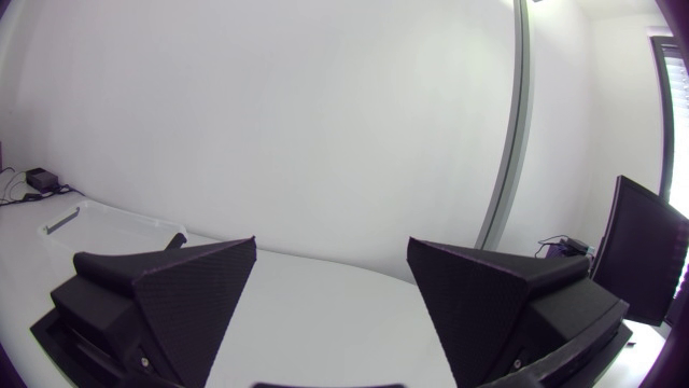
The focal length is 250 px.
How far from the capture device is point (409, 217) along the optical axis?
80.1 centimetres

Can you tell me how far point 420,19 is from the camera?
66.1 cm

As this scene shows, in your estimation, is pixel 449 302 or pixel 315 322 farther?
pixel 315 322

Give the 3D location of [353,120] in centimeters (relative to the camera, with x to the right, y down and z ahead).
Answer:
(5.6, -18.2, 70.9)

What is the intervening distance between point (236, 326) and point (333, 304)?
0.25 meters

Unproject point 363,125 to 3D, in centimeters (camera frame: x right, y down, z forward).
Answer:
(8.5, -16.7, 71.7)

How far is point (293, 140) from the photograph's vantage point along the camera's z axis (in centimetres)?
70.0

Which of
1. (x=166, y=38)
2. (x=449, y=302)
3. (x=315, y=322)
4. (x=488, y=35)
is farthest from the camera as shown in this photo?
(x=488, y=35)

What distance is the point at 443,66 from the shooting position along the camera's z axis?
70.5 cm

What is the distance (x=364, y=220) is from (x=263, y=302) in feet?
1.35

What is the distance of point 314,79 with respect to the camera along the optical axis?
66.9 centimetres

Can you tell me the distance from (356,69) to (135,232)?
0.86 m

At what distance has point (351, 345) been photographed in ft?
1.39

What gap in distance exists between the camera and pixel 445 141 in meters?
0.76

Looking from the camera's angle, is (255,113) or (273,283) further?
(255,113)

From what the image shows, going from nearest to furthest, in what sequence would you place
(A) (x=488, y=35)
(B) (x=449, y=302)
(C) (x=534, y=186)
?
(B) (x=449, y=302) → (A) (x=488, y=35) → (C) (x=534, y=186)

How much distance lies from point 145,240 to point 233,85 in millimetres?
538

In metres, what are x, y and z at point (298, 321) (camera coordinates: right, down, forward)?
(-0.078, 0.303, 0.465)

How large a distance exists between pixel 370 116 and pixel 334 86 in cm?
14.2

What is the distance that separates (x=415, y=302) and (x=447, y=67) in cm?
75.7

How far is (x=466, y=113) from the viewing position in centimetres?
75.1

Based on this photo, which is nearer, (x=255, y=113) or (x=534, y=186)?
(x=255, y=113)

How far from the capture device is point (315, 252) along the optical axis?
78.4 cm
